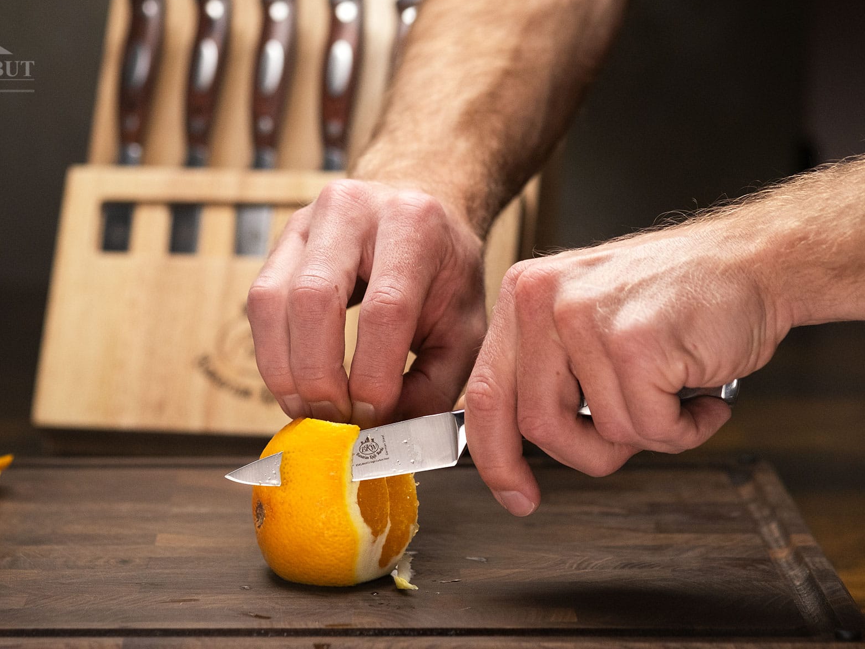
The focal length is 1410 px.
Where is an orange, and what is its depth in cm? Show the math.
Pixel: (330, 510)
Edge pixels: (272, 438), (382, 574)
Size in the image = √((382 − 272)² + (574 − 438)²) = 175 px
Real size ≈ 6.8 cm
Distance = focal length × real size / size in the image = 1410 × 6.8 / 175 = 54.8 cm
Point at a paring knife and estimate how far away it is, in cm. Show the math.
Pixel: (415, 444)
Edge pixels: (224, 476), (735, 385)
Size in the image = √((735 − 224)² + (476 − 385)²) = 519 px
Real size ≈ 20.2 cm
Distance = focal length × real size / size in the image = 1410 × 20.2 / 519 = 54.9 cm
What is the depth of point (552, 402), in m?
0.51
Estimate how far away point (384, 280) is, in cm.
55.4
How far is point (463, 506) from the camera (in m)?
0.66
